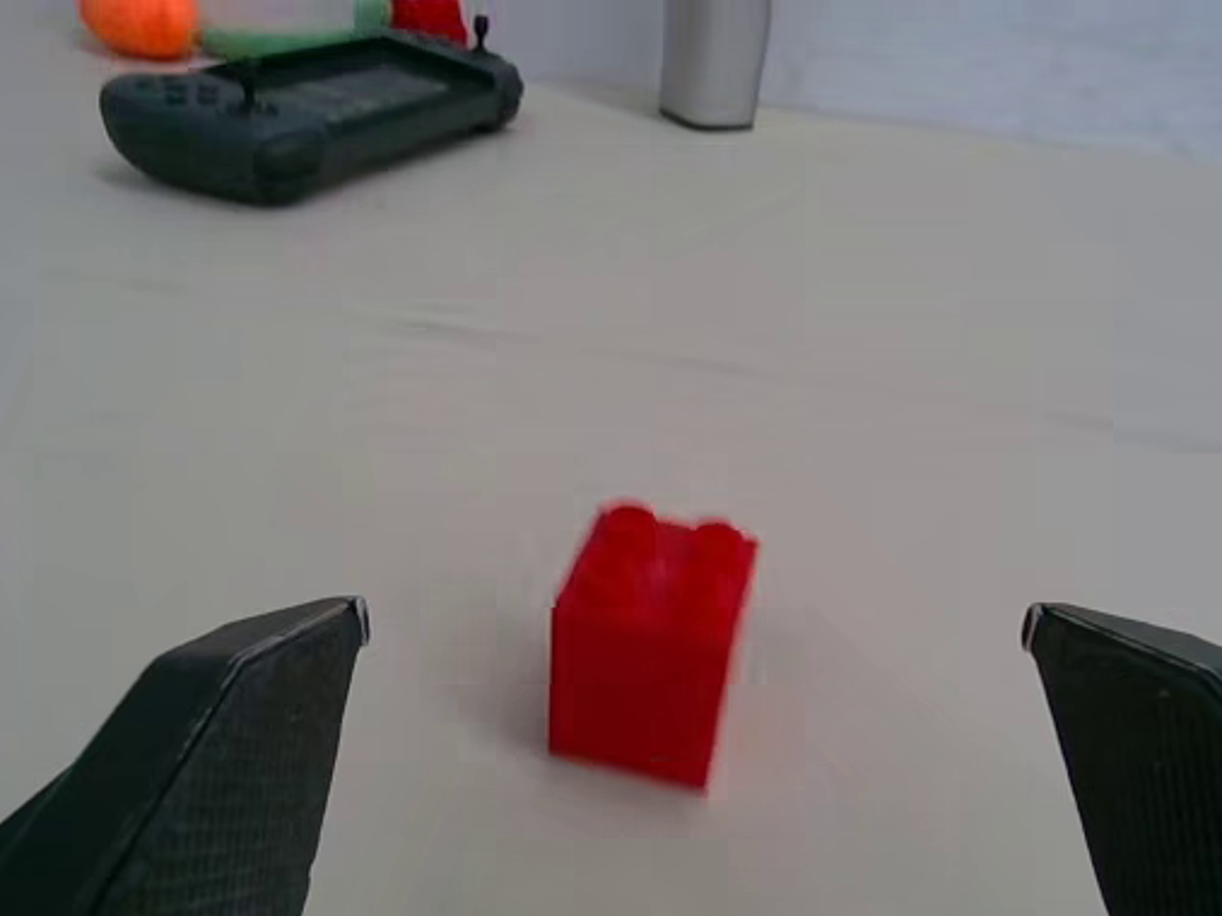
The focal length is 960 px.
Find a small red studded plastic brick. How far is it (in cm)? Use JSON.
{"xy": [647, 611], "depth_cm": 16.0}
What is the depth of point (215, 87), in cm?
39.2
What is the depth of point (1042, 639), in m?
0.097
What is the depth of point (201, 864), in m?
0.065
